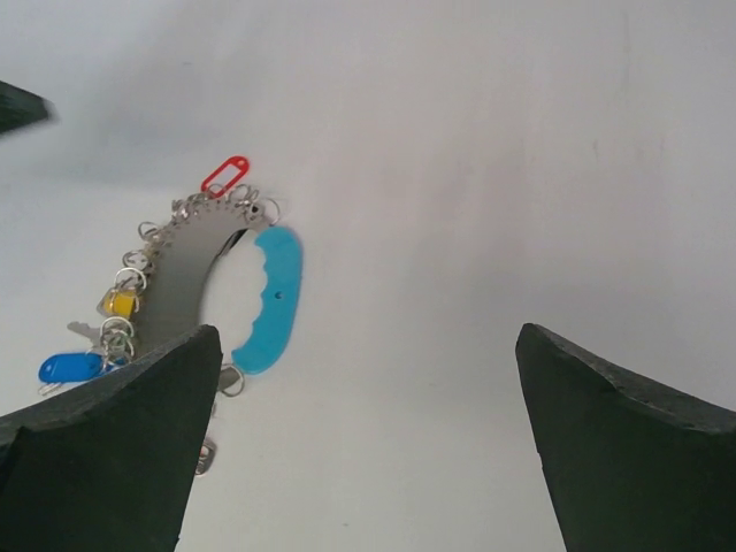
(1) How far are the pincers' tips from the blue tag at (73, 367)? Reply in plain English.
Solution: It's 11.8 in.
(2) How much approach distance remains between the fingertips and the yellow tag at (120, 304)? Reply in plain English.
Solution: 5.5 in.
(3) Is the yellow tag at (120, 304) to the gripper's left or to its right? Reply in plain English.
Solution: The yellow tag at (120, 304)? left.
(4) Distance the end effector must still advance to draw level with the red-tagged key at (238, 161)? Reply in plain English.
Solution: Looks like 10.7 in.
(5) How far is the red-tagged key at (238, 161) displaced sideways from the gripper fingers? Reply in plain English.
Solution: That's 4.5 in left.
